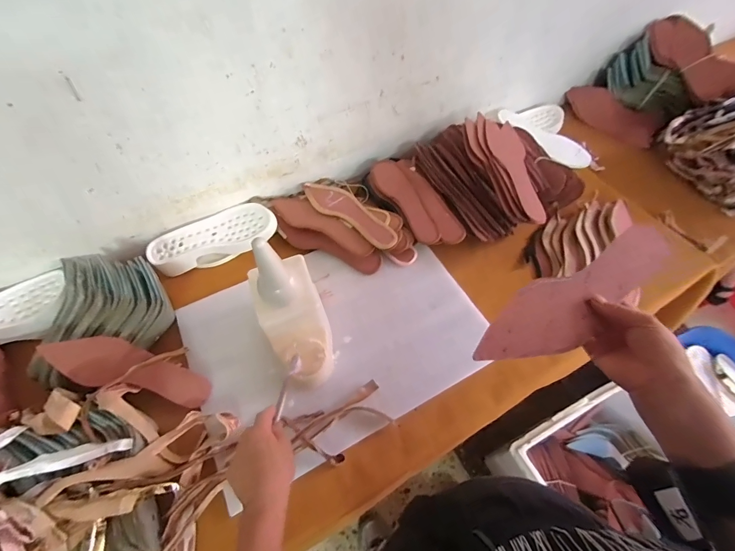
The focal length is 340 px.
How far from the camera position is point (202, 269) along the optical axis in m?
0.716

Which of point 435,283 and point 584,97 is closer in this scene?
point 435,283

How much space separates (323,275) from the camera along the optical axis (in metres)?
0.703

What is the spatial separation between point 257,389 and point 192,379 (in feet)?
0.358

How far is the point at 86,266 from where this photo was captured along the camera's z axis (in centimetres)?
62.7

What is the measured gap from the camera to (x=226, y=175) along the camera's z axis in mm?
686

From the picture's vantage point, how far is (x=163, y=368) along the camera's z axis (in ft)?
1.844

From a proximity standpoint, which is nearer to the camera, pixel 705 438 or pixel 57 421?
pixel 705 438

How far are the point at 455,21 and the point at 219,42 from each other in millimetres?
463

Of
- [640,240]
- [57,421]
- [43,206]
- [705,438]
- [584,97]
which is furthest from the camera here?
[584,97]

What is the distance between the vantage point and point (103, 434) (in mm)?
484

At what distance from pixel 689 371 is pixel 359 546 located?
103.2 cm

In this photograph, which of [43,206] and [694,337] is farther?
[694,337]

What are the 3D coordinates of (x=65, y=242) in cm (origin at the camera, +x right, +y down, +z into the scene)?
(-54.9, -6.0, 62.5)

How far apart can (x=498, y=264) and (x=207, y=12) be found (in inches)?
25.61

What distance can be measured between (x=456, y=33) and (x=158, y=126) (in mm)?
605

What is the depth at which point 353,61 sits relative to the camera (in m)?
0.636

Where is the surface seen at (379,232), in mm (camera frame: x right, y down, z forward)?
(24, -87, 696)

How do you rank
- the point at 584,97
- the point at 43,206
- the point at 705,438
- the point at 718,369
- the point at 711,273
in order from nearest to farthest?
the point at 705,438
the point at 43,206
the point at 711,273
the point at 584,97
the point at 718,369

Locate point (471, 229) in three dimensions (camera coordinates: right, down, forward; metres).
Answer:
(0.219, -0.097, 0.727)

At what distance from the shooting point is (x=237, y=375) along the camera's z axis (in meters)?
0.601

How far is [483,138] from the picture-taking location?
0.747m

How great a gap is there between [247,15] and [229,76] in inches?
3.62
